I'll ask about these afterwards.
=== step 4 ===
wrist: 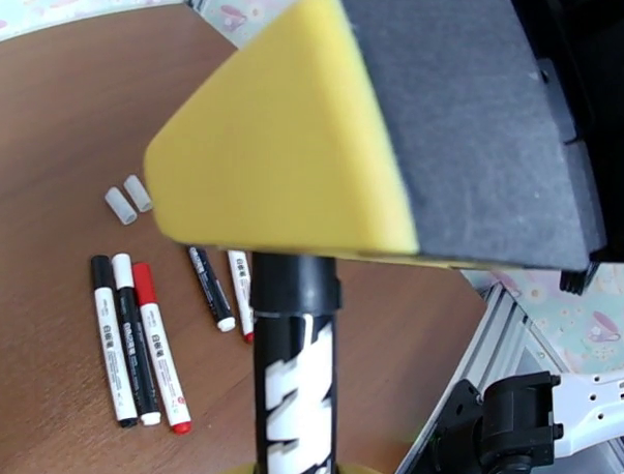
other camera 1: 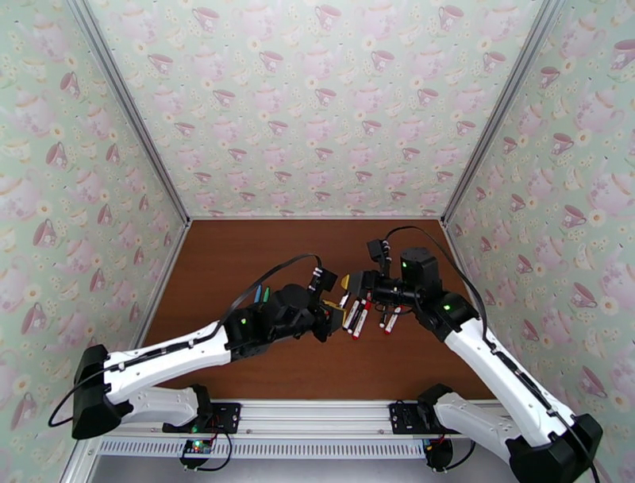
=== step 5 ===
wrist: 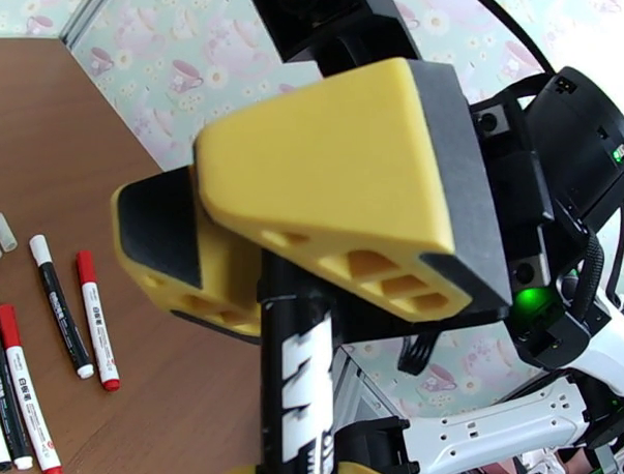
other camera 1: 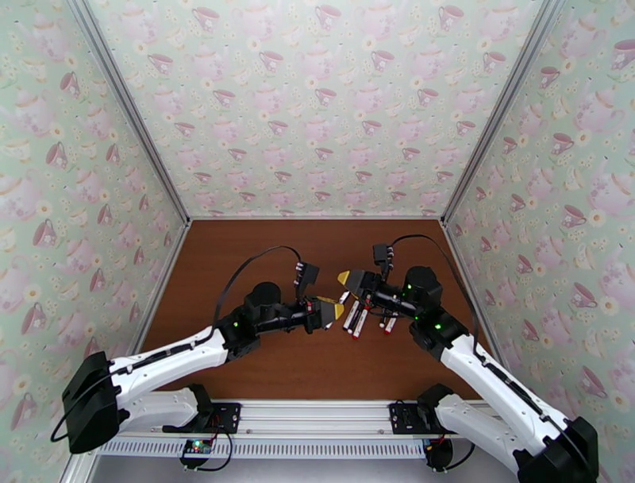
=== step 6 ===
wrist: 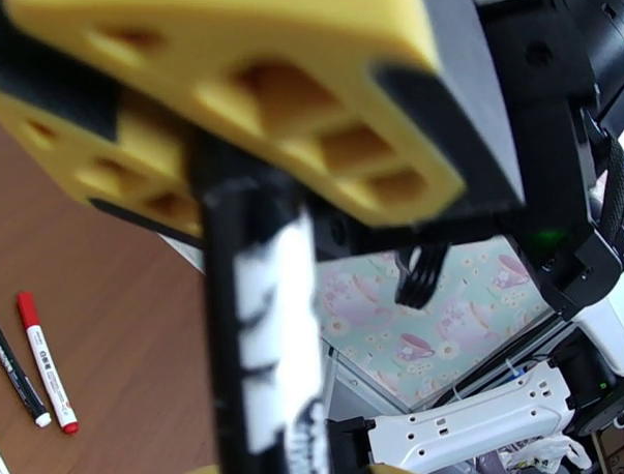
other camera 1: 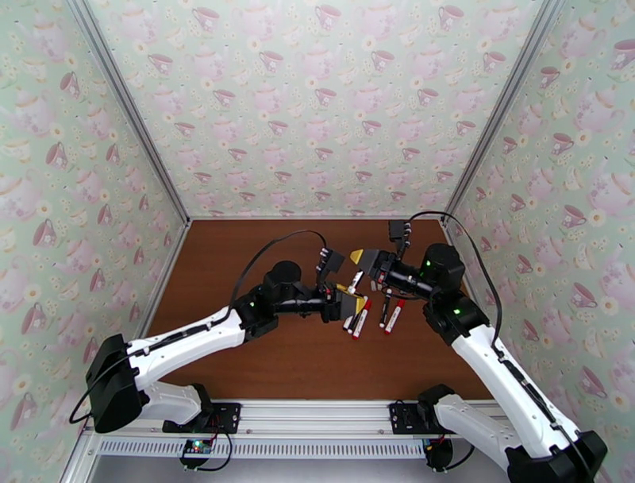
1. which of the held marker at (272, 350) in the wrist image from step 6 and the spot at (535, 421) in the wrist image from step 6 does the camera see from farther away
The spot at (535, 421) in the wrist image from step 6.
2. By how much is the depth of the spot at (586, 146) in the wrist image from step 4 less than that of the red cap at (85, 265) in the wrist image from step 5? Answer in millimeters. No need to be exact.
314 mm.
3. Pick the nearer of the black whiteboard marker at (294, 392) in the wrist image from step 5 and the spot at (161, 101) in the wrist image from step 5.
The black whiteboard marker at (294, 392) in the wrist image from step 5.
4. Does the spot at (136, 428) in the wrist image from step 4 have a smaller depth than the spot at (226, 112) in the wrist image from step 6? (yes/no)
No.
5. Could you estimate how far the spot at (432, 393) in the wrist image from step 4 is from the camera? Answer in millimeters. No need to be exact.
439 mm.
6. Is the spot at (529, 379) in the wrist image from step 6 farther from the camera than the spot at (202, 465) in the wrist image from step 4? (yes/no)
Yes.
